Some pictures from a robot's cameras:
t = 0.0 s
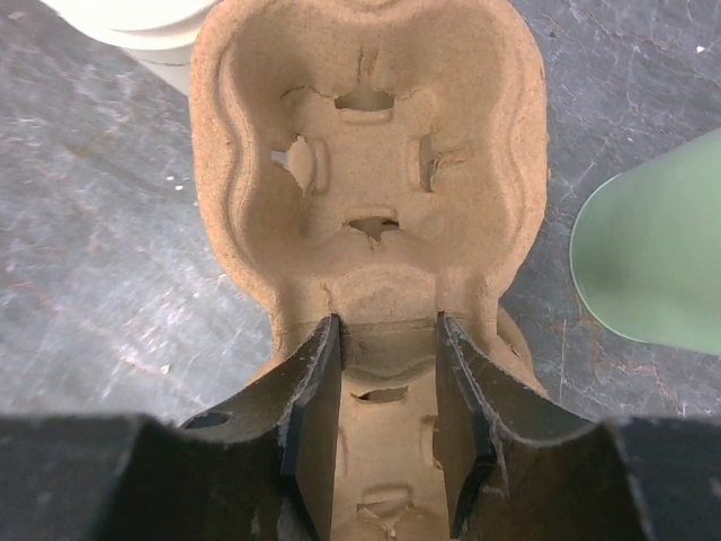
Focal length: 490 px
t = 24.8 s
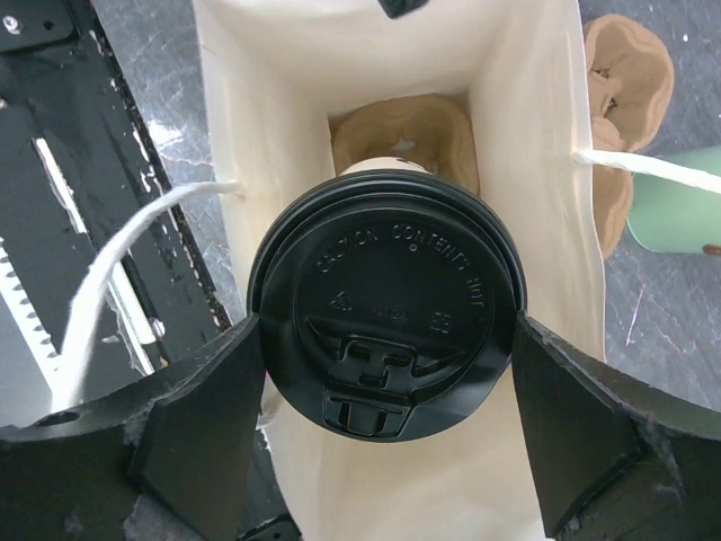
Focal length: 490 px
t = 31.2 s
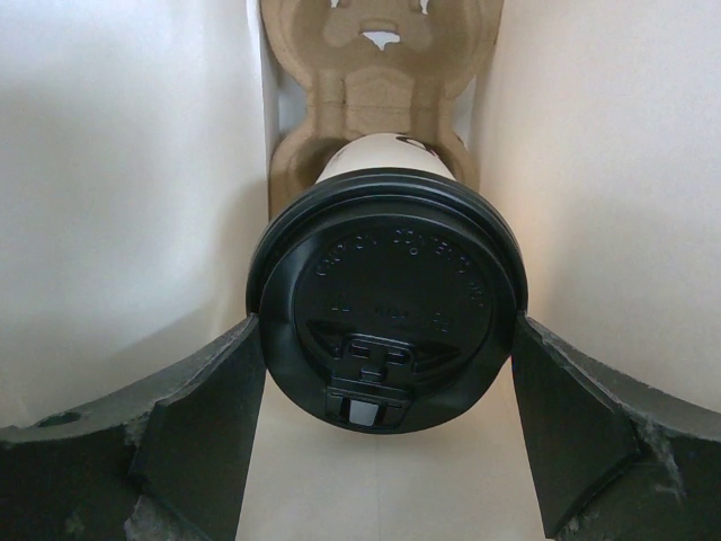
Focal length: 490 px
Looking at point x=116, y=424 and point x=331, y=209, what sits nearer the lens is point x=116, y=424.
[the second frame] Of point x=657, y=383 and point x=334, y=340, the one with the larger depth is point x=657, y=383.
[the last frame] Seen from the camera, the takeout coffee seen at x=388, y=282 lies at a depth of 14.0 cm.
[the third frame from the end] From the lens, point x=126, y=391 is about 28.7 cm away.
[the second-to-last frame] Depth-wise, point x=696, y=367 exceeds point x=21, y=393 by 17.1 cm.
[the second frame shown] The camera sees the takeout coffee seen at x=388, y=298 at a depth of 14.2 cm.
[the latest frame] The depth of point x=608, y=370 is 9.7 cm.
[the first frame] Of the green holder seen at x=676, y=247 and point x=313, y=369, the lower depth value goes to point x=313, y=369.
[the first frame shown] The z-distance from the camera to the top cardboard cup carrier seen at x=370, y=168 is 17.9 cm.
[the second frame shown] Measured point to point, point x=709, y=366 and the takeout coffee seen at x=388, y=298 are 58.7 cm apart.
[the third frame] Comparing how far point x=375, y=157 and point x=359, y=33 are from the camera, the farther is point x=359, y=33.
